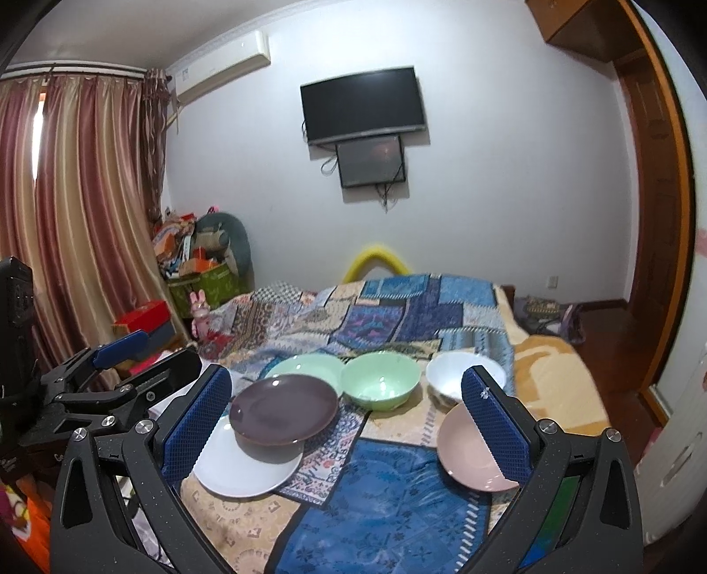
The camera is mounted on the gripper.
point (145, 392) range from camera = 9.4 cm
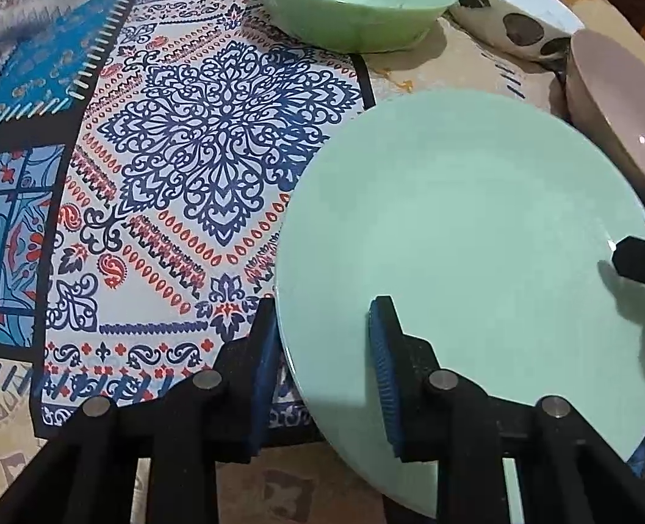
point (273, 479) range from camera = 12.0 cm
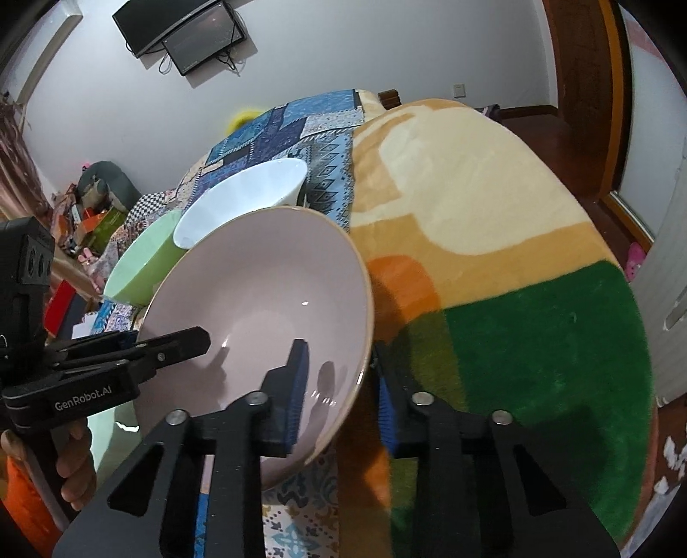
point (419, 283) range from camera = 13.9 cm
